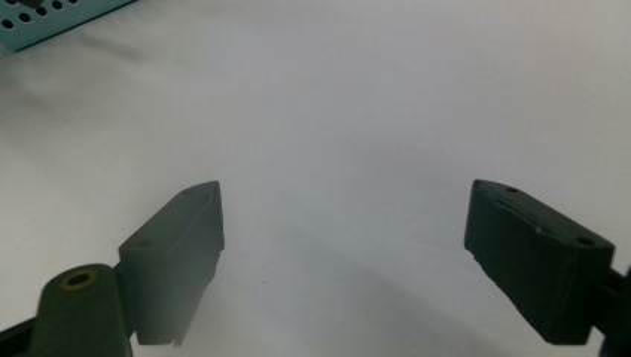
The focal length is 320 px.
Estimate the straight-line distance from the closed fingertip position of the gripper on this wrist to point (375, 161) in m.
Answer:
0.079

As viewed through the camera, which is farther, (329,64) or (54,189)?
(329,64)

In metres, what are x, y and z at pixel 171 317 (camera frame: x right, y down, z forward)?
(-0.030, 0.029, 0.067)

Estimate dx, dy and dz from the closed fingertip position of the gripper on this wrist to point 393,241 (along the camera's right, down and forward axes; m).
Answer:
(0.029, 0.024, 0.041)

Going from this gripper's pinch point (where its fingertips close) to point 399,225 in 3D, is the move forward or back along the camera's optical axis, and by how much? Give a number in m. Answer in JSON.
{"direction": "forward", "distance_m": 0.047}

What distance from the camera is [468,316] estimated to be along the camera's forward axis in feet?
0.430

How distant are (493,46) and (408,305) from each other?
20.9cm

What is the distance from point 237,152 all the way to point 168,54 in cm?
14.5

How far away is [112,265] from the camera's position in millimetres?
159

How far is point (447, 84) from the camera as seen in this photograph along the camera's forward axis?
0.221 meters

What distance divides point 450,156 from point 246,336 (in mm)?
139

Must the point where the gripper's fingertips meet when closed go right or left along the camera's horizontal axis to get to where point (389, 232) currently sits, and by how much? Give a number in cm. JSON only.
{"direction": "right", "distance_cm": 2.7}

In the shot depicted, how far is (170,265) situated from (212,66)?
232mm

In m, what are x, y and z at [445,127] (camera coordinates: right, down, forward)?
(0.080, -0.031, 0.196)

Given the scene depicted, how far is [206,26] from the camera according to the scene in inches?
12.05

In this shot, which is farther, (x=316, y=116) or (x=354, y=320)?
(x=316, y=116)

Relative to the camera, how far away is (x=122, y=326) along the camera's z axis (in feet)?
0.169

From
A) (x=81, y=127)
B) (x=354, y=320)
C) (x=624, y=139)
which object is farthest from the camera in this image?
(x=81, y=127)

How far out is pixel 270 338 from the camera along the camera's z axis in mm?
133

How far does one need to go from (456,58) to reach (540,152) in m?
0.097

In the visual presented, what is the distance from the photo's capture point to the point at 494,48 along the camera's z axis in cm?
24.1

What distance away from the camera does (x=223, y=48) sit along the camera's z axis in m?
0.278

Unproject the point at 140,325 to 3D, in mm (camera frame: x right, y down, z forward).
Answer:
(-36, 30, 66)

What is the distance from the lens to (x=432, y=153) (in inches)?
7.26

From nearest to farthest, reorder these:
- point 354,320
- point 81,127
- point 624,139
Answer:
point 354,320, point 624,139, point 81,127

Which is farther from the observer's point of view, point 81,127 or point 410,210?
point 81,127

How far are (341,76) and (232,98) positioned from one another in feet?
0.264
